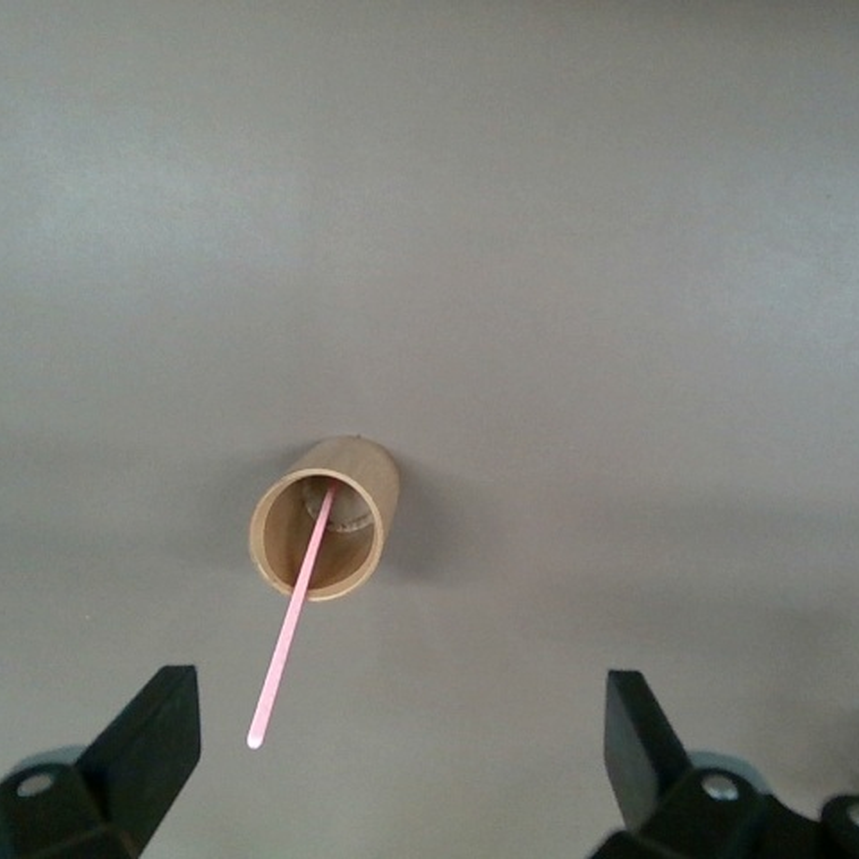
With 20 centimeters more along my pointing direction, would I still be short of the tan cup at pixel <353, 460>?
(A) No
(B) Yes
B
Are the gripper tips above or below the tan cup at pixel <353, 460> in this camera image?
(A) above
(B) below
B
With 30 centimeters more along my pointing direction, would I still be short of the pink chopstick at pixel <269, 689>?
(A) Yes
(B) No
B
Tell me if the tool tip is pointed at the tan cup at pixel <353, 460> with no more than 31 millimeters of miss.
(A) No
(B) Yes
A
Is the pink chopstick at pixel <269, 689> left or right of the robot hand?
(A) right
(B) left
B
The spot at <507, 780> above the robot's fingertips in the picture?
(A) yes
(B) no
B
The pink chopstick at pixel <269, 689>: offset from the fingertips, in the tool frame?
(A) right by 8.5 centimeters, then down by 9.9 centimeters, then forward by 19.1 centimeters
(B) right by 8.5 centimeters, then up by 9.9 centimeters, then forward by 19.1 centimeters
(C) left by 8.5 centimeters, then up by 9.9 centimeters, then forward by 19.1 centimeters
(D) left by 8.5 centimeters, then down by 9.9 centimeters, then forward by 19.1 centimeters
D
